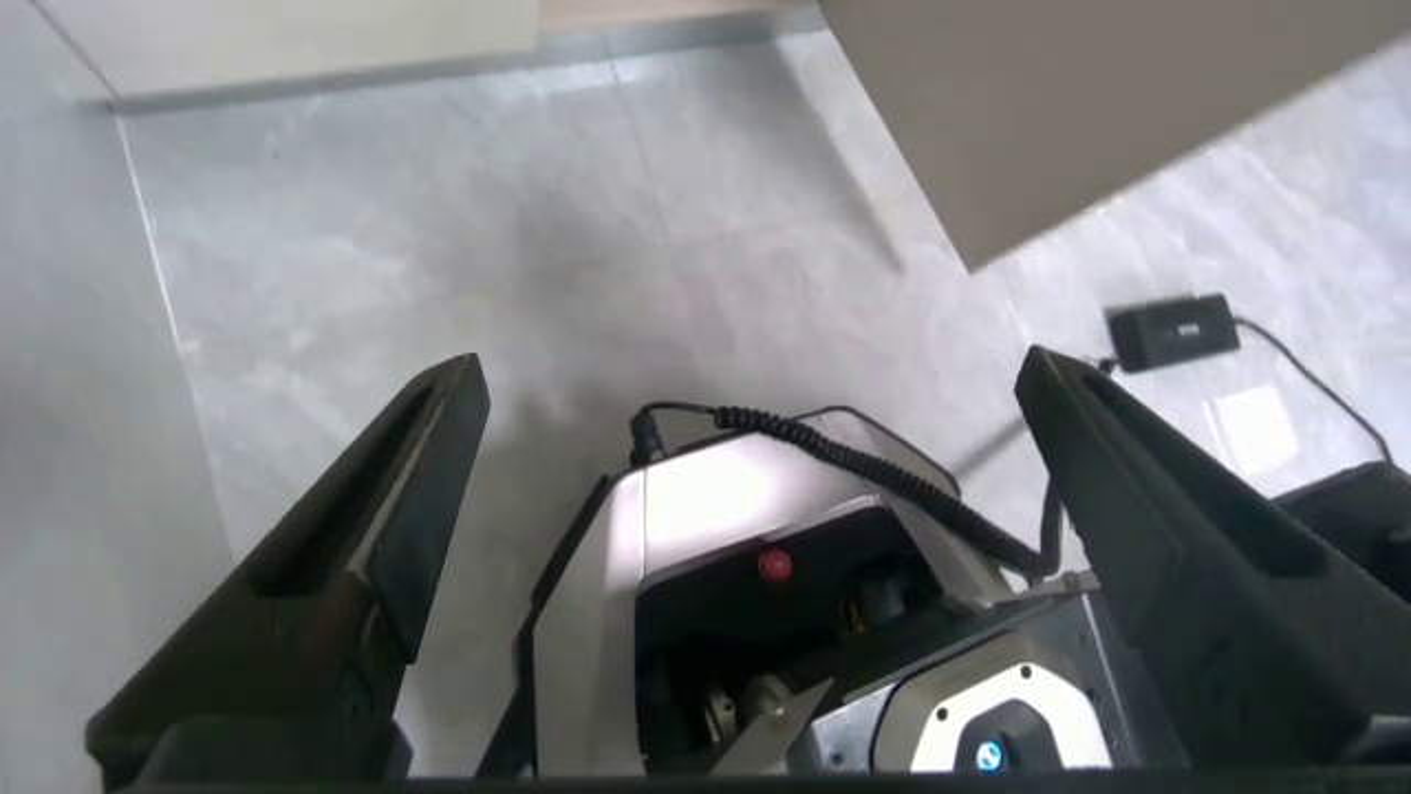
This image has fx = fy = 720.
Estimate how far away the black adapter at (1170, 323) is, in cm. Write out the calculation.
Actual span ≈ 10.2 cm
Edge pixels: (1166, 300), (1179, 363)
Span in the image = √((1179 - 1166)² + (363 - 300)²) = 64 px
Distance from the camera = focal length × actual span / span in the image = 720 × 10.2 / 64 = 114.7 cm
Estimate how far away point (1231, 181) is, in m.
1.265
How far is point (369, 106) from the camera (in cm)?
85.3
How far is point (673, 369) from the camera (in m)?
0.909
